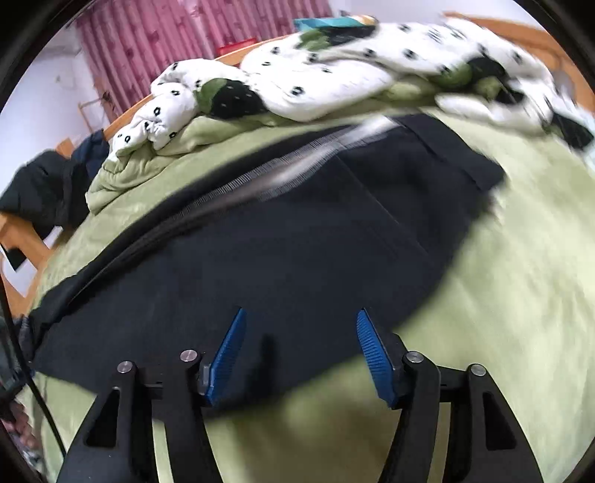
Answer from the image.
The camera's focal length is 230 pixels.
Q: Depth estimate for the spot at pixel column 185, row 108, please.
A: It's 0.441 metres away.
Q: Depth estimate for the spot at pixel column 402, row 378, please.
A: It's 0.068 metres away.
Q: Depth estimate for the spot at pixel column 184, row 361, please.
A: It's 0.071 metres away.
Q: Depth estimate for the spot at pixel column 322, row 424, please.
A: It's 0.106 metres away.
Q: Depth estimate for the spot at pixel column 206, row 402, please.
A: It's 0.061 metres away.
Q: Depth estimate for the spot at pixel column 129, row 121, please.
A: It's 0.624 metres away.
